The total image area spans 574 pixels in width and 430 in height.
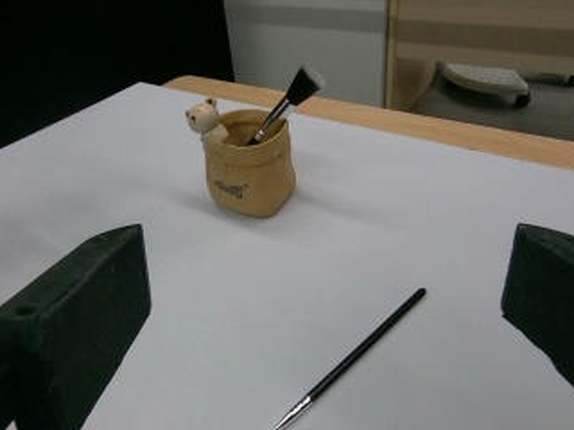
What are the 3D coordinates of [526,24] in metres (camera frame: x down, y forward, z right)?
(-0.597, 1.201, 0.748)

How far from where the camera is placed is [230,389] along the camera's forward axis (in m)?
0.24

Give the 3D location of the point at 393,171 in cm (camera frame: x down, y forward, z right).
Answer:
(-4.5, 40.0, 11.0)

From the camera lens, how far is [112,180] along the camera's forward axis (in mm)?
445

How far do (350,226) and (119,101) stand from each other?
0.48 m

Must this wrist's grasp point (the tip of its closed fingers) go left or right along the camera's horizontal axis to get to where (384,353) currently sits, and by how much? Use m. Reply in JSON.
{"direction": "right", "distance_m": 0.053}

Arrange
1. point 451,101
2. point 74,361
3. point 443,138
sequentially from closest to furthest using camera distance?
point 74,361 < point 443,138 < point 451,101

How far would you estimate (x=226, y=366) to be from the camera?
9.95 inches

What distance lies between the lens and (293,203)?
1.238 ft

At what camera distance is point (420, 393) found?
22.6cm

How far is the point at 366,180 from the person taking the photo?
1.293ft

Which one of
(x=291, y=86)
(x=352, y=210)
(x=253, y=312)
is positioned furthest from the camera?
(x=352, y=210)

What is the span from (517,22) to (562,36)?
0.14 m

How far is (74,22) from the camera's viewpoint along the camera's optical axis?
1.19 meters

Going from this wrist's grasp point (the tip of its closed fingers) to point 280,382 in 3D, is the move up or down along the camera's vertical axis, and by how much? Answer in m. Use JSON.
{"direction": "down", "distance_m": 0.097}

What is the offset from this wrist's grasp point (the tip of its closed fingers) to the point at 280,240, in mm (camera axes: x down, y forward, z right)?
(16, 226, -15)

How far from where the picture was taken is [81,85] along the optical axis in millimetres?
1260

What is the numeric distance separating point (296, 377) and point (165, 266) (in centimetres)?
15.1

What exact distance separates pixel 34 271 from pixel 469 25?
56.21 inches

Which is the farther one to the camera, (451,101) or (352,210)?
(451,101)

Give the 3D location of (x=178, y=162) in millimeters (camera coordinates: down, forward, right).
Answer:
(-62, 460, -127)

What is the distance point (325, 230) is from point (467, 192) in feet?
0.46

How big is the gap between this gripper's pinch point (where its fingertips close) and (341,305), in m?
0.18

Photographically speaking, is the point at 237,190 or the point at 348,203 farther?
the point at 348,203

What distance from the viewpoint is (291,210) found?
0.37 meters

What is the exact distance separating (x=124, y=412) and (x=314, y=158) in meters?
0.30

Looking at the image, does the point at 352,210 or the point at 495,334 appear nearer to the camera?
the point at 495,334
